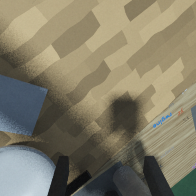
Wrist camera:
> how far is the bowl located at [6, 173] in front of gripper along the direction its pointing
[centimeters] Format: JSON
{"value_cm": 2.3}
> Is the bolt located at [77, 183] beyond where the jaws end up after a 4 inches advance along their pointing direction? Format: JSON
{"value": false}
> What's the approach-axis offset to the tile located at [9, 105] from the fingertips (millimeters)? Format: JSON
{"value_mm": 29}
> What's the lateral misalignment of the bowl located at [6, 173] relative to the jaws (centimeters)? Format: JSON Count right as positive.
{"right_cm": -9.9}
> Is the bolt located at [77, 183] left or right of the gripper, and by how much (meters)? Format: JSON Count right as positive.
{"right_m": -0.029}
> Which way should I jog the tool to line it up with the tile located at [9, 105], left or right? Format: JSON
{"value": "left"}
